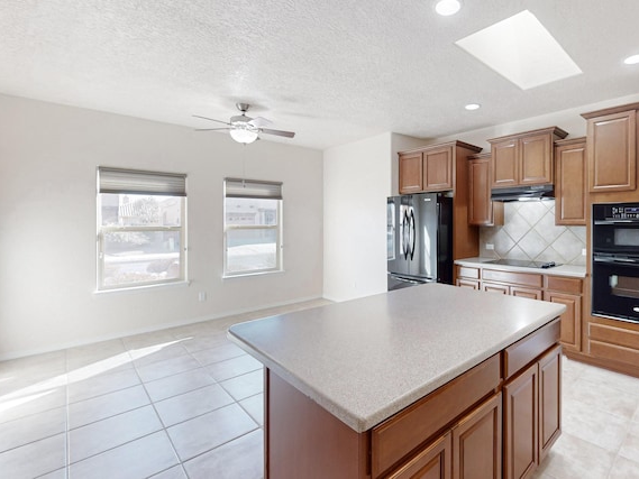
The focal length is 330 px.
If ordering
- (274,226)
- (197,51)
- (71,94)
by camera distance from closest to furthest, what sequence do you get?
(197,51) → (71,94) → (274,226)

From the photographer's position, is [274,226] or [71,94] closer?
[71,94]

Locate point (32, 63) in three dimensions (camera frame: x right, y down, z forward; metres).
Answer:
(-2.39, -1.47, 2.82)

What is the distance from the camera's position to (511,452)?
147 centimetres

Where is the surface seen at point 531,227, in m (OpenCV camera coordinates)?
(2.64, -0.15, 3.99)

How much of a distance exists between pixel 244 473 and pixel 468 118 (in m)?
4.29

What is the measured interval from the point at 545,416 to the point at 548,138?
2982 millimetres

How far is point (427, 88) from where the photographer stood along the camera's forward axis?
318 centimetres

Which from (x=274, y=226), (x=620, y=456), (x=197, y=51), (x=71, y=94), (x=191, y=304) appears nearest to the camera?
(x=620, y=456)

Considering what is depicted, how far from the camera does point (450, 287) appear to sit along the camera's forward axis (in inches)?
94.9

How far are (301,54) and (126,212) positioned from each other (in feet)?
9.80

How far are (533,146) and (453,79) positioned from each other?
4.57 ft

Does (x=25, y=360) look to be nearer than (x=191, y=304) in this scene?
Yes

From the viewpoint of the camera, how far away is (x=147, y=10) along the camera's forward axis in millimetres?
2106

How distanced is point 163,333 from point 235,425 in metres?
2.37

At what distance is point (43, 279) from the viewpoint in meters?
3.69

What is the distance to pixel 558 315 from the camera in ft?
5.82

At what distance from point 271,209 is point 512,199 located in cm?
349

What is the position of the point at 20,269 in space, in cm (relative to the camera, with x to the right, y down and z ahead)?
(-315, 32, 358)

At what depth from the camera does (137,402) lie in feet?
8.61

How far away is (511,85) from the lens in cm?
310

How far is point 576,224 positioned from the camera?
3.37 m

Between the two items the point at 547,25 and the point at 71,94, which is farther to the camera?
the point at 71,94
